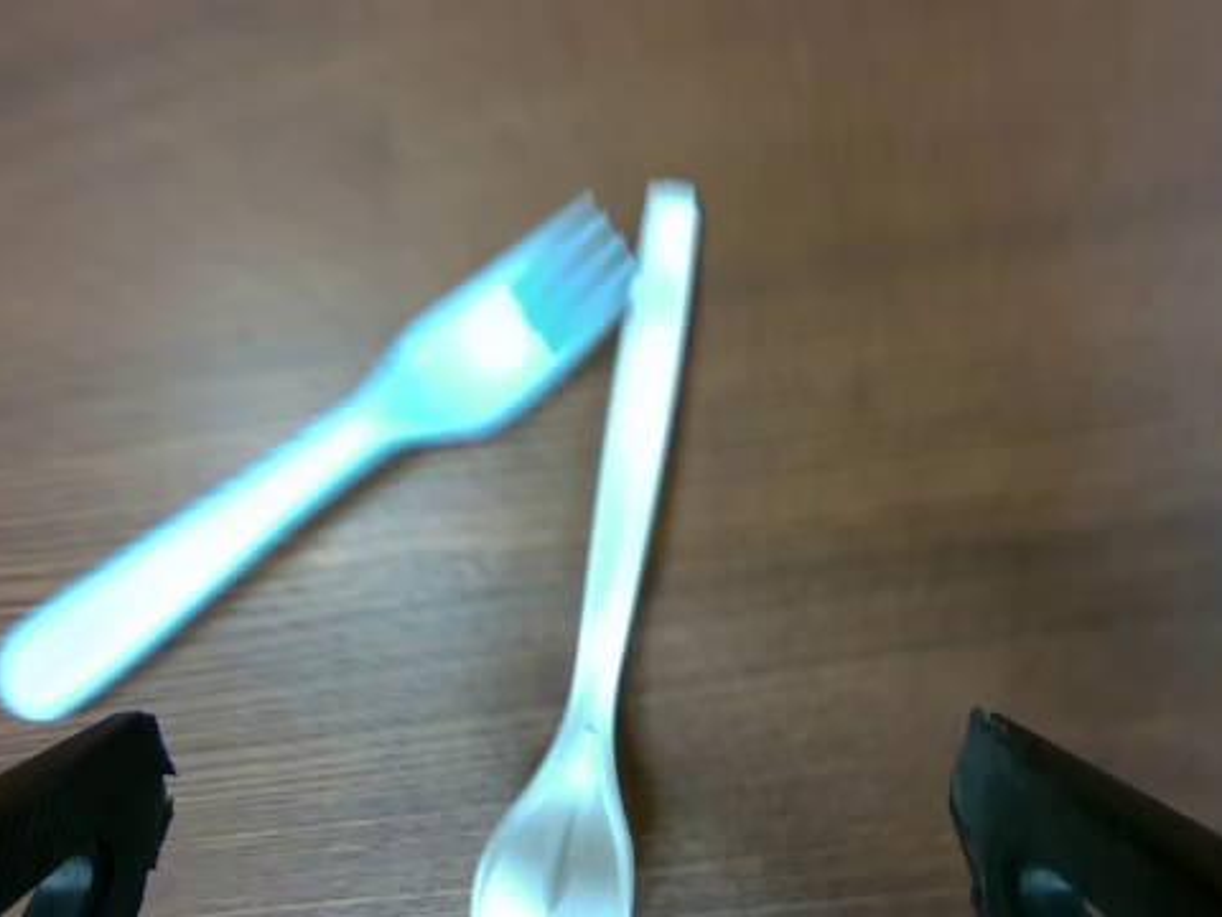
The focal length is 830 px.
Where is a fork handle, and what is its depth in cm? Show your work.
Position in the image: (118, 612)
Edges: (166, 520), (220, 591)
Size in pixels = √((220 − 166)² + (591 − 520)²) = 89 px
True size ≈ 1.9 cm
Distance = focal length × true size / size in pixels = 830 × 1.9 / 89 = 17.7 cm
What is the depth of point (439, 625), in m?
0.163
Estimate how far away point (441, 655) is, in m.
0.162
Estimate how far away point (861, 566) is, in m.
0.149
